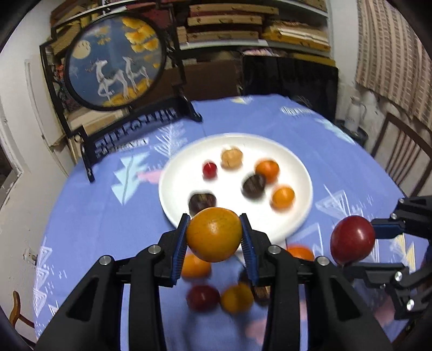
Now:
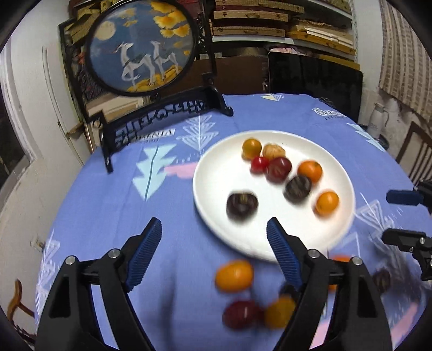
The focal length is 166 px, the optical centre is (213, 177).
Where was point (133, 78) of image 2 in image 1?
[108, 93]
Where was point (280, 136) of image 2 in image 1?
[241, 139]
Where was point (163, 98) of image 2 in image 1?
[136, 110]
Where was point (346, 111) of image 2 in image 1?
[321, 108]
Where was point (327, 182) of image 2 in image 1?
[284, 178]
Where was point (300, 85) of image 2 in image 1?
[277, 85]
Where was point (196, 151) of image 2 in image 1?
[166, 157]
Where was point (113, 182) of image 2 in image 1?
[95, 191]
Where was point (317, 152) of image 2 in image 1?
[277, 151]
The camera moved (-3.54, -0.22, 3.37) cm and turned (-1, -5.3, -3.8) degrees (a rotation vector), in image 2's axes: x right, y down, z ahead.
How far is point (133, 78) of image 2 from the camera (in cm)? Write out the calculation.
Same point in image 1: (108, 93)
Lens distortion: too large to triangulate
Depth ≈ 32.4 cm
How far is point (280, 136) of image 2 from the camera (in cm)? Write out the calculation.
Same point in image 1: (241, 139)
Lens distortion: too large to triangulate
Depth ≈ 31.2 cm
